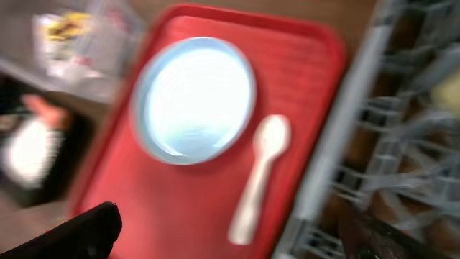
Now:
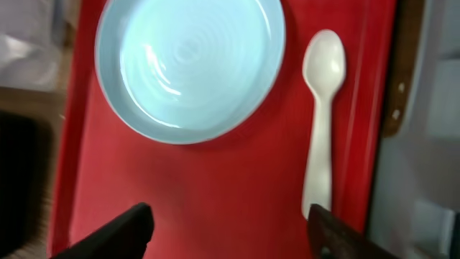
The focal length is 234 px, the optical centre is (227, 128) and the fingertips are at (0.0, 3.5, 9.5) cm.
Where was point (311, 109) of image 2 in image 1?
[252, 164]
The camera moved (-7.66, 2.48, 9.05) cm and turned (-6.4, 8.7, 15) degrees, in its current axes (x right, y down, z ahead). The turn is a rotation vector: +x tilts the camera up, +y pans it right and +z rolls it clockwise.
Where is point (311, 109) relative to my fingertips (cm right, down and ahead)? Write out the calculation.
In image 1: (252, 164)
Lens distortion: small
Without the rotation = (252, 164) rotated by (6.4, -8.7, -15) degrees = (222, 135)
Shift in x = 222 - 311 = -89 px
Pixels from centre = 222 - 227 = -5 px
Depth = (focal length × move right - pixels from centre × move ahead) / shift = (234 × (-7.66) - (-5) × 9.05) / (-89) = (-1792.44 - (-45.25)) / (-89) = -1747.19 / (-89) = 19.6 cm
Right of the camera = (x - centre x) × depth / focal length = (311 - 227) × 19.6 / 234 = 7.0 cm
Down from the camera = (y - centre y) × depth / focal length = (109 - 128) × 19.6 / 234 = -1.6 cm
From the fingertips = (right, down, depth) - fingertips = (7.0, -1.6, 19.6) - (0.0, 3.5, 9.5) = (7.0, -5.1, 10.1) cm
If I closed now, would that point be between the fingertips? no
